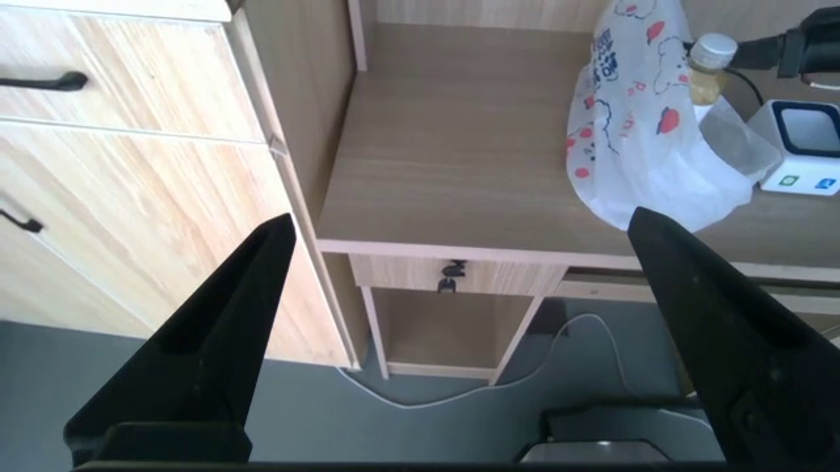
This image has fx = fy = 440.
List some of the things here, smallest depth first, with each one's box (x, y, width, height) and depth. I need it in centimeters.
1. wooden drawer cabinet: [0, 8, 265, 134]; 39.6 cm
2. plastic bottle: [689, 33, 49, 89]; 45.4 cm
3. white plastic bag: [567, 0, 186, 231]; 49.8 cm
4. white electronic device: [748, 100, 92, 95]; 55.1 cm
5. wooden drawer cabinet: [350, 254, 217, 42]; 60.1 cm
6. wooden drawer cabinet: [0, 122, 353, 244]; 60.8 cm

